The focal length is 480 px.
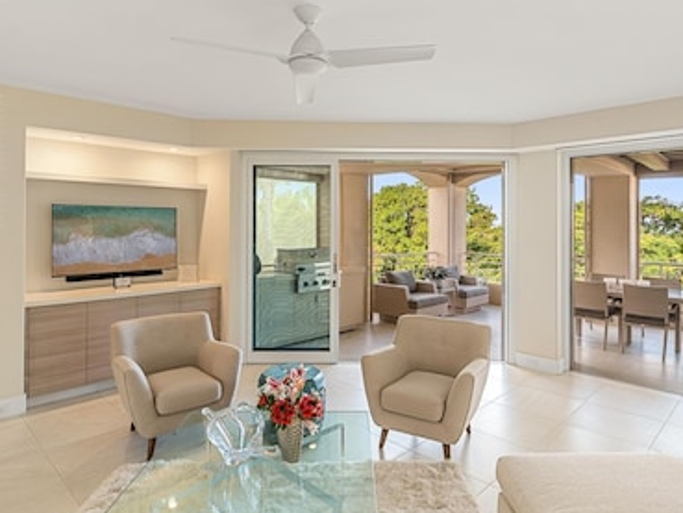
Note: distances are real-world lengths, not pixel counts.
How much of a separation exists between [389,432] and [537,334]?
7.91ft

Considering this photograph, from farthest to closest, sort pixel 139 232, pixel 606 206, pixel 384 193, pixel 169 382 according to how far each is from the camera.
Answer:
1. pixel 384 193
2. pixel 606 206
3. pixel 139 232
4. pixel 169 382

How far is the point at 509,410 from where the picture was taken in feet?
13.4

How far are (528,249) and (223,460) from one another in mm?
3964

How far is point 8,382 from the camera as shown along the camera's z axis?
394cm

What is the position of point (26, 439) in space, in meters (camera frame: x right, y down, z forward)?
(-2.22, 1.28, 3.53)

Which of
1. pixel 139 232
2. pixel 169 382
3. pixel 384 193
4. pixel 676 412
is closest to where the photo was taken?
pixel 169 382

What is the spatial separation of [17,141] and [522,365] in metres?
5.26

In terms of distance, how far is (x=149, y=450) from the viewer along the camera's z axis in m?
3.26

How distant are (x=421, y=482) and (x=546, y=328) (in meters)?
2.87

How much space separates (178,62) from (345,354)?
13.0ft

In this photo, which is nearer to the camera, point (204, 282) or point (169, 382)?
point (169, 382)

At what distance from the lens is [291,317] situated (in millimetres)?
5506

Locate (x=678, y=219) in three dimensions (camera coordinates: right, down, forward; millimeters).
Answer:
(5692, -650, 7990)

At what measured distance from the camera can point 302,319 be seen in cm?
550

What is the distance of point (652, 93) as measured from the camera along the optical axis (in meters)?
3.83

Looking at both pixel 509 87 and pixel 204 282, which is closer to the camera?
pixel 509 87

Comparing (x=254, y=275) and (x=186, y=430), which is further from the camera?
(x=254, y=275)

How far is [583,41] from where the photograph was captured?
108 inches

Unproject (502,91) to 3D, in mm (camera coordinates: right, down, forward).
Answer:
(1322, -1356, 3817)

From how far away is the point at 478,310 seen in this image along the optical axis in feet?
30.1

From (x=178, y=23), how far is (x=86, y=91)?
1.94m

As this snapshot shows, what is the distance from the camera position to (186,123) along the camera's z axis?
4.94 metres
